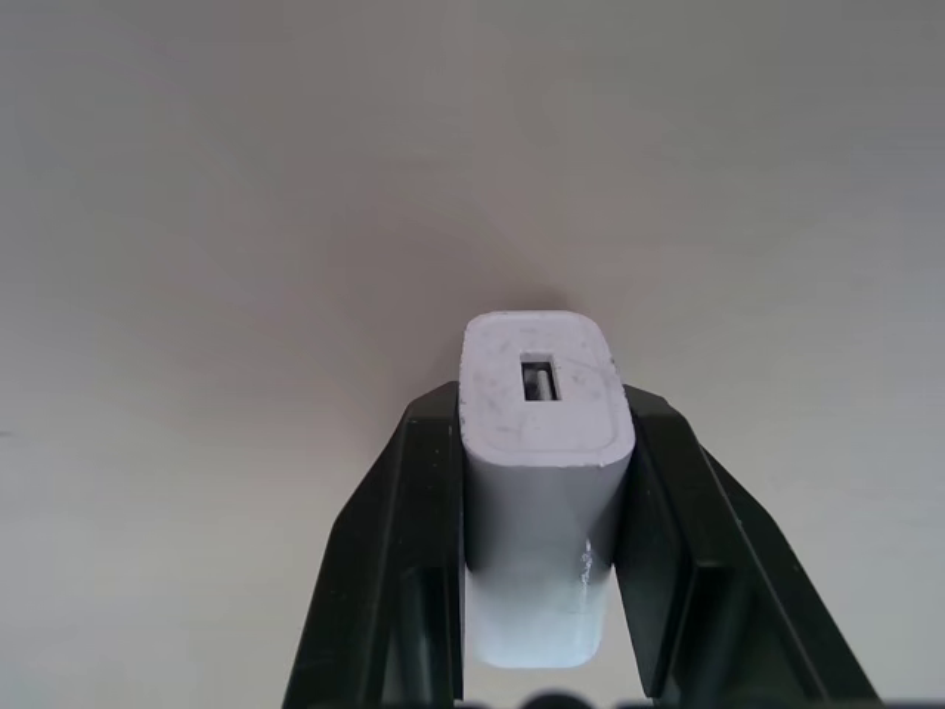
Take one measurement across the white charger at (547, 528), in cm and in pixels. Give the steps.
Physical size ≈ 5.7 cm
Edges: (547, 312), (547, 666)
Size in pixels = 666 − 312 = 354 px
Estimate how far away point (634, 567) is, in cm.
7.4
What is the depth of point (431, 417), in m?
0.079
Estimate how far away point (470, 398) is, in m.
0.077
